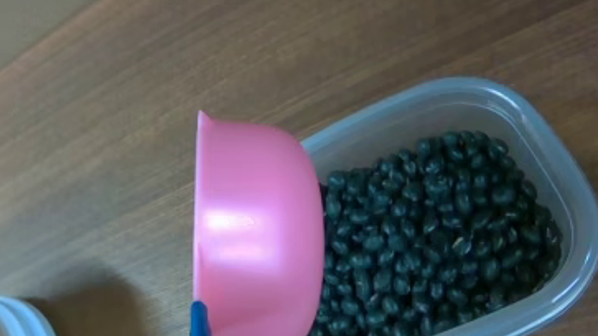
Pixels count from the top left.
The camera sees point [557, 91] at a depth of 317 millimeters.
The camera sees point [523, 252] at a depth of 247 millimeters.
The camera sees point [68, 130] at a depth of 455 millimeters.
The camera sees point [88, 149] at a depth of 438 millimeters.
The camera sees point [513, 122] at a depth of 251 millimeters.
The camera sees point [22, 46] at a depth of 519 millimeters.
